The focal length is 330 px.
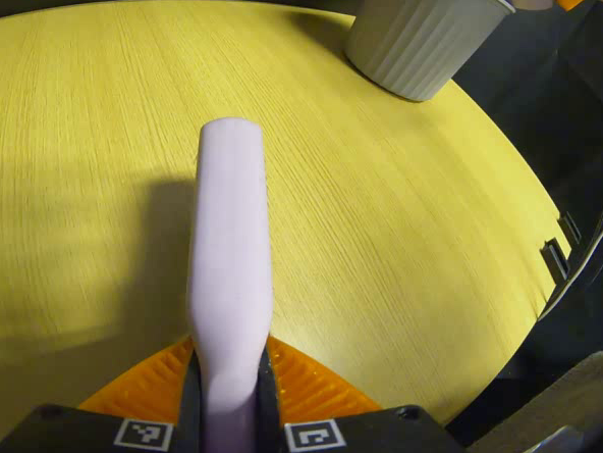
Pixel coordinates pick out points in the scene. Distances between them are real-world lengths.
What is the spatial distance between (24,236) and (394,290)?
292 mm

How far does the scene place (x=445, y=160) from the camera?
0.40 metres

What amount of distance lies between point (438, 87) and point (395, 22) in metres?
0.13

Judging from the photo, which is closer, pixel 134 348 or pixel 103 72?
pixel 134 348

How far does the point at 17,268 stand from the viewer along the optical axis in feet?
0.50

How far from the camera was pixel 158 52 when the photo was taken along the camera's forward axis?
292mm

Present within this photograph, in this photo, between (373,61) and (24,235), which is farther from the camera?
(373,61)

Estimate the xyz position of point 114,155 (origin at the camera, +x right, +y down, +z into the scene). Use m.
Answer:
(-0.146, -0.062, 0.220)

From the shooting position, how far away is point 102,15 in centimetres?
28.4

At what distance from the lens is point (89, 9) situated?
278 millimetres

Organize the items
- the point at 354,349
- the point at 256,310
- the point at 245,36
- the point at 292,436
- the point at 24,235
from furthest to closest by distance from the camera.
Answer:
the point at 245,36, the point at 354,349, the point at 24,235, the point at 256,310, the point at 292,436

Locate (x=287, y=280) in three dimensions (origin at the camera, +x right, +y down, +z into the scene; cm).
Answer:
(-0.9, 4.5, 23.7)

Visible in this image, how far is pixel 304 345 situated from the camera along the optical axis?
21.9 centimetres

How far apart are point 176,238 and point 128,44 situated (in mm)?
278

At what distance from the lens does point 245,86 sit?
1.043 feet

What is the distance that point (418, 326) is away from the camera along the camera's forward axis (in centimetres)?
26.5

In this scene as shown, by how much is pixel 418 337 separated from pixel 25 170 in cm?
36.0

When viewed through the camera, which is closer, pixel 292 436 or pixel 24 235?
pixel 292 436

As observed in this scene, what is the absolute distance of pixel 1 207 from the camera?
0.527ft

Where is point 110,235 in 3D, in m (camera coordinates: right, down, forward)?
(-0.128, 0.009, 0.193)

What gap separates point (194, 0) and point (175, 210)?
1.339 ft

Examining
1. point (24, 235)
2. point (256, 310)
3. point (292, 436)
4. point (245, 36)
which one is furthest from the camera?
point (245, 36)

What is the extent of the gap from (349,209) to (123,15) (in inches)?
15.78
